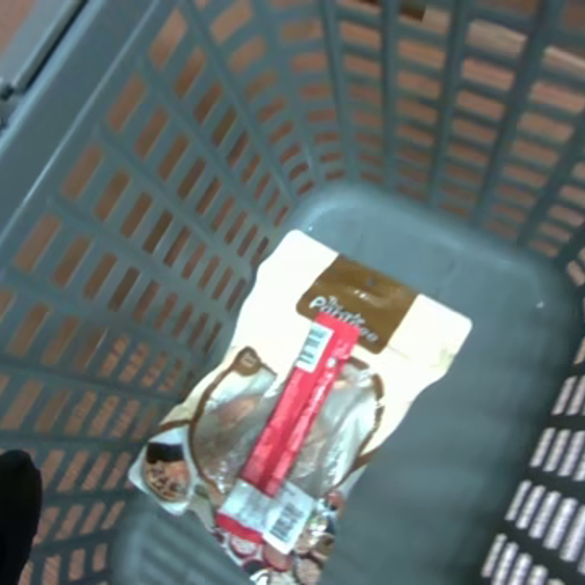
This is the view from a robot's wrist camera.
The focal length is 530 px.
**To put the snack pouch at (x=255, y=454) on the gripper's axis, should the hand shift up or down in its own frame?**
Down

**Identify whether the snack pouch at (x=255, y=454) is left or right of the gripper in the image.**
Left

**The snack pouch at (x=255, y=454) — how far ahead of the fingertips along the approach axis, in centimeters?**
19.8 centimeters

